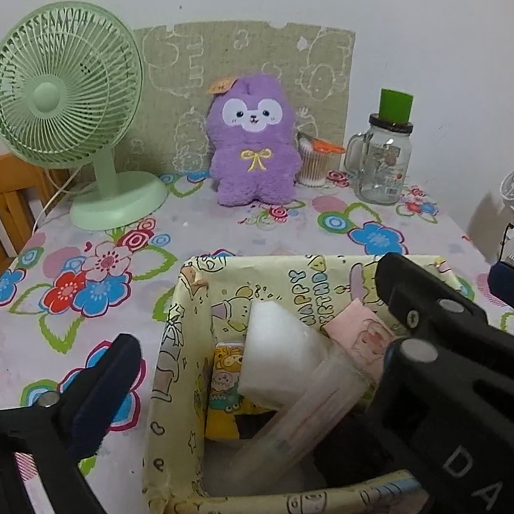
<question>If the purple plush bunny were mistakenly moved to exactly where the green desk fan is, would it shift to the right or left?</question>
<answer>left</answer>
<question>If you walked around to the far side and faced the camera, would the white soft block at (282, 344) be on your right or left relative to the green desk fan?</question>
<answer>left</answer>
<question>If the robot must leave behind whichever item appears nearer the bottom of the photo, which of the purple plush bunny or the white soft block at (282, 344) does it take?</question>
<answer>the purple plush bunny</answer>
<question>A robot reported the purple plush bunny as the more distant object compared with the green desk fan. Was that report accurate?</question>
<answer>yes</answer>
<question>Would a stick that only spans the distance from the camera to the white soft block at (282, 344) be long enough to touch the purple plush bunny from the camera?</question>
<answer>no</answer>
